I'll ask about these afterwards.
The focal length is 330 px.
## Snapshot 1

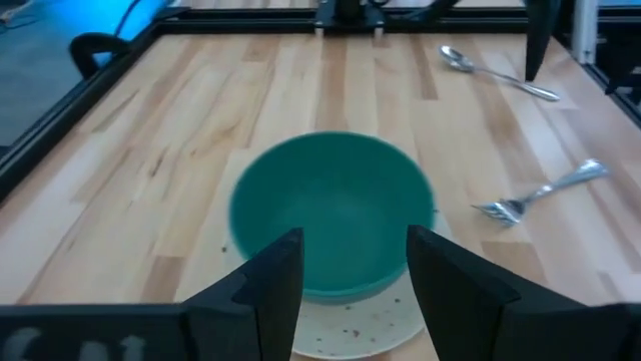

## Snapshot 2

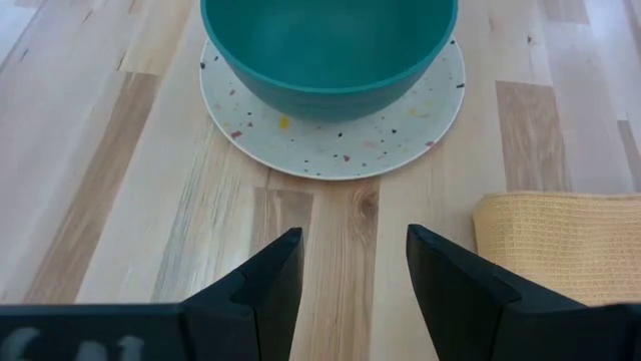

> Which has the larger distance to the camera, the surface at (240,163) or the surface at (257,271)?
surface at (240,163)
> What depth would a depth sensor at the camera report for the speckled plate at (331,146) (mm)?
229
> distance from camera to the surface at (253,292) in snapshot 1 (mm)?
63
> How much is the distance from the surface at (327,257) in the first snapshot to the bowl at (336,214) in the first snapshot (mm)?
42
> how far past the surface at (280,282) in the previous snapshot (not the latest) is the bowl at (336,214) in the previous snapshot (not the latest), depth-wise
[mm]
230
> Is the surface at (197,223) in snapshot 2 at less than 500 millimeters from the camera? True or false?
True
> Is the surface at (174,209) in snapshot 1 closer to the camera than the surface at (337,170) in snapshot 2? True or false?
False
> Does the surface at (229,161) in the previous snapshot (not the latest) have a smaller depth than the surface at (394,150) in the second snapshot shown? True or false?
False
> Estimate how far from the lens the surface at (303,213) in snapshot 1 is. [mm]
299
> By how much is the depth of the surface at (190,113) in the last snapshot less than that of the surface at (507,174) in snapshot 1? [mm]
111
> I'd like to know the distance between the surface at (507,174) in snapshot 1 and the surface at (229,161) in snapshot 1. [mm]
311
